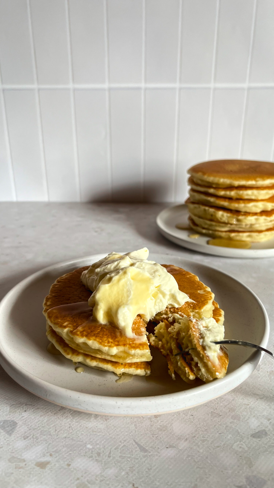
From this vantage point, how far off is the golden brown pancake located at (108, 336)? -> I'd say 0.364 meters.
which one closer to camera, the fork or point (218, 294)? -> The fork is closer to the camera.
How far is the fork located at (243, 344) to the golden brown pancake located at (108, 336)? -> 0.104 meters or so.
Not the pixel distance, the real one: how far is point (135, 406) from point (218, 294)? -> It comes to 0.191 meters.
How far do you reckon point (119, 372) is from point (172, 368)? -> It comes to 0.040 meters.
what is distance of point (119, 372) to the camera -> About 0.359 meters from the camera.
